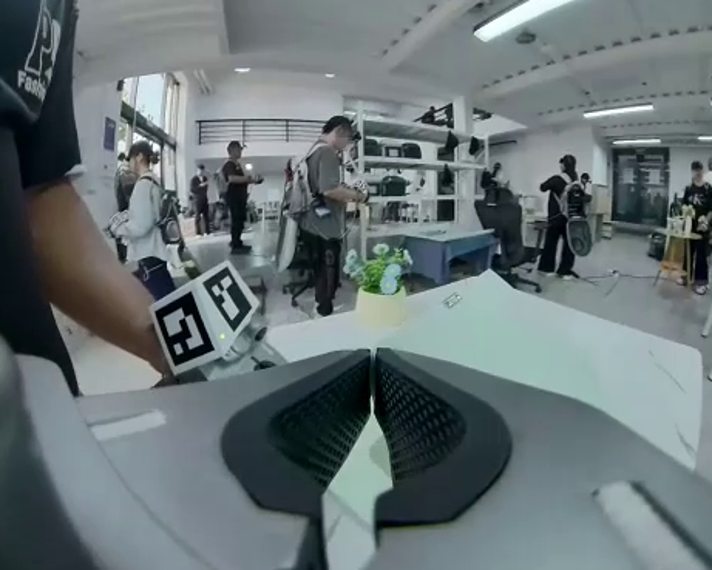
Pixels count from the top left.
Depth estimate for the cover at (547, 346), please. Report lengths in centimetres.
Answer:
39.5 cm
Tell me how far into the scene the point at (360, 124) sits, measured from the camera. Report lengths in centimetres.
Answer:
196.8 cm
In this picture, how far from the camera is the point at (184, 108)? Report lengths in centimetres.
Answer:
490.8 cm
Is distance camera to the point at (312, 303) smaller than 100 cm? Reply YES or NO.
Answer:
NO
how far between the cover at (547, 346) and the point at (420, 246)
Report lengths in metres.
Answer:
1.702 m
